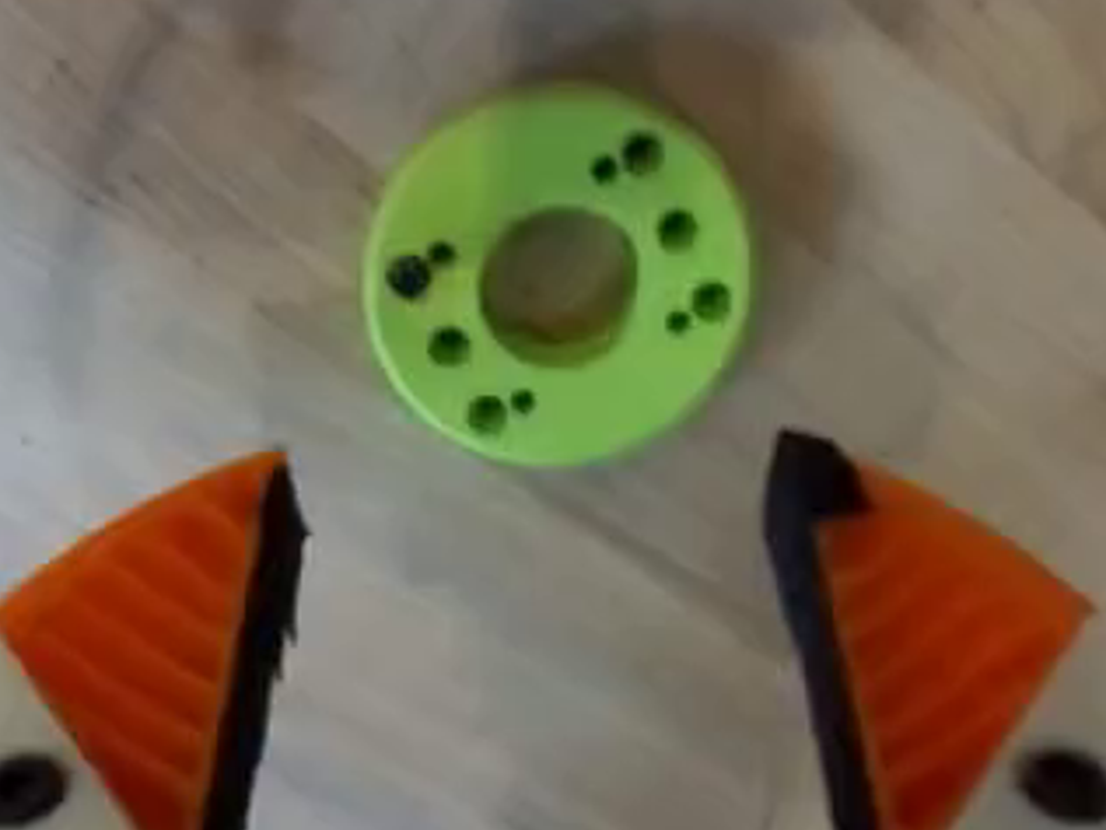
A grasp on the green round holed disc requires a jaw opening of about 0.087 meters.
